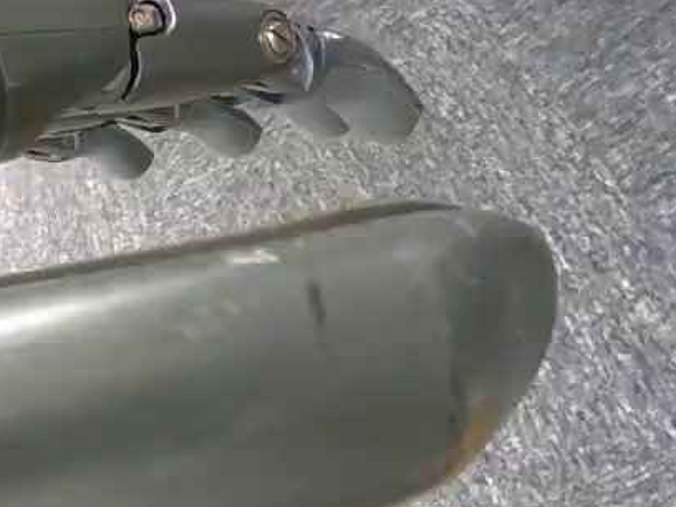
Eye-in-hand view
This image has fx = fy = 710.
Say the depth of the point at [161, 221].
Around 33.0 inches.

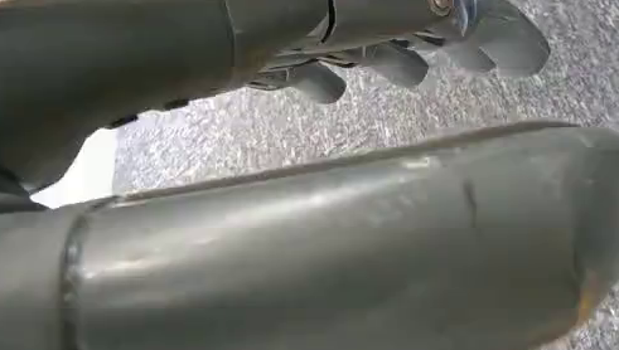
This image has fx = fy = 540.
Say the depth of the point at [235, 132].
Around 42.3 inches.

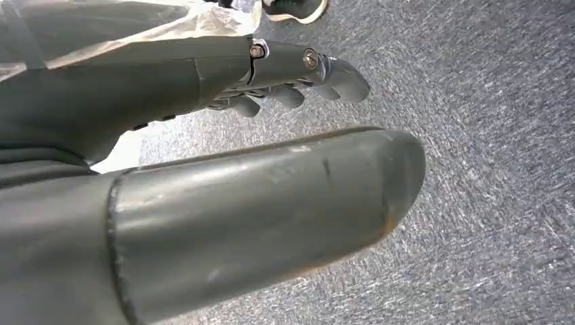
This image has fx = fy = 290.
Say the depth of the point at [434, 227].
Around 20.8 inches.

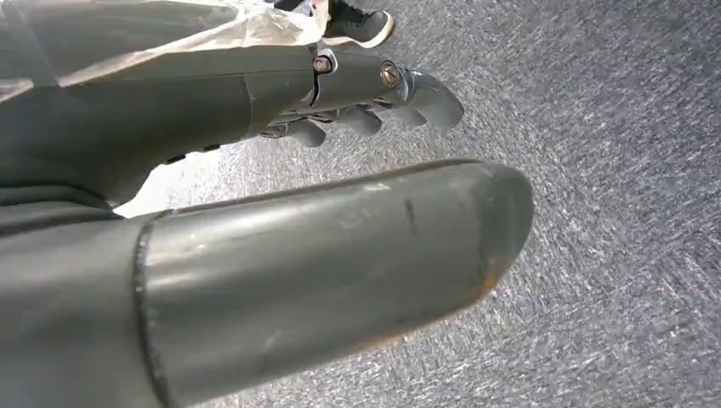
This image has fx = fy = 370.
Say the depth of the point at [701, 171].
Around 17.6 inches.

